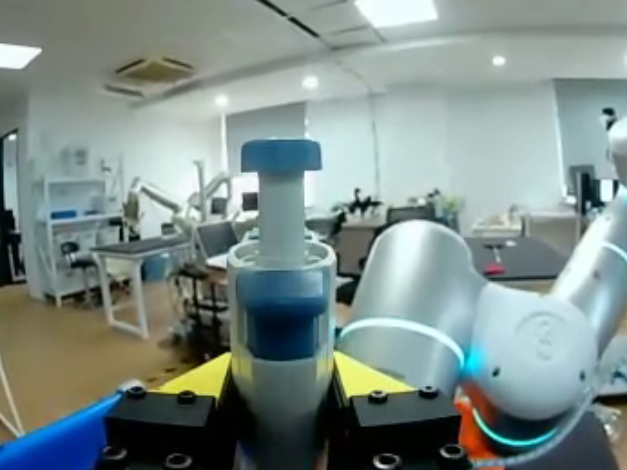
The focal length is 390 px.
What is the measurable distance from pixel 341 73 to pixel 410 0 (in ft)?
6.005

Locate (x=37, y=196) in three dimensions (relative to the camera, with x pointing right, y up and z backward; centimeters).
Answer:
(-329.4, 41.7, -373.2)

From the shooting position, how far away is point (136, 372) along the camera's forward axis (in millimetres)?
2312

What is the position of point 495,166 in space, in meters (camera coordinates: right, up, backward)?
(2.427, 0.873, -4.641)

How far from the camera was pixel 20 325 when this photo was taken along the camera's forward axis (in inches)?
115.06

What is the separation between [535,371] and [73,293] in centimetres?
485.1

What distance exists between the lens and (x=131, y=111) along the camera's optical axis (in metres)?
4.867

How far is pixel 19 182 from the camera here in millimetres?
3792

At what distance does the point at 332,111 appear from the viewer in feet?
17.706

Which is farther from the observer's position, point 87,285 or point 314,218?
point 314,218

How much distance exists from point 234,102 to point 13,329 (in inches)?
170.25

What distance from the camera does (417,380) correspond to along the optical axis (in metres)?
0.231

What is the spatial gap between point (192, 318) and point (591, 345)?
2781mm

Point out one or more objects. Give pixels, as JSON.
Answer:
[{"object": "pipette", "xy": [281, 283]}]

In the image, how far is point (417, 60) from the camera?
385.9 centimetres

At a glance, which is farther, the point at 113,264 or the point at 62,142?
the point at 62,142

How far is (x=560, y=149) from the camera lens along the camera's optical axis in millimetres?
4288

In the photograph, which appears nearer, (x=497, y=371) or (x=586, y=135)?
(x=497, y=371)
